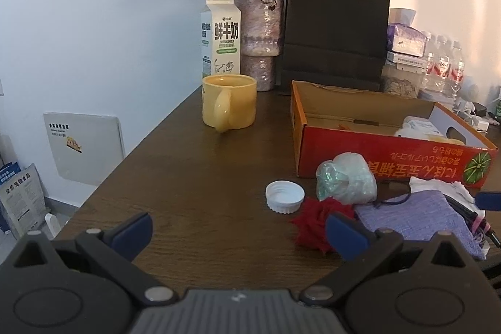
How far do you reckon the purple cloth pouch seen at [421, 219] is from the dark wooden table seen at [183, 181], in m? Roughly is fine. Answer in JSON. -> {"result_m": 0.27}
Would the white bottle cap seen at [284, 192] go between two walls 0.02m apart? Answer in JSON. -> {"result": false}
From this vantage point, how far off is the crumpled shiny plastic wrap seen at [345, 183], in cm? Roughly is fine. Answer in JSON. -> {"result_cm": 26}
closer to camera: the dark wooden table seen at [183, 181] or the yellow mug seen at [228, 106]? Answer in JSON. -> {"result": "dark wooden table"}
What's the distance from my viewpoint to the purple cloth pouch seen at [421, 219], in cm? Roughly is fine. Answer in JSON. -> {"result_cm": 21}
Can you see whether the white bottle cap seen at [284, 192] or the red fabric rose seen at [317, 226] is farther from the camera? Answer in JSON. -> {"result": "white bottle cap"}
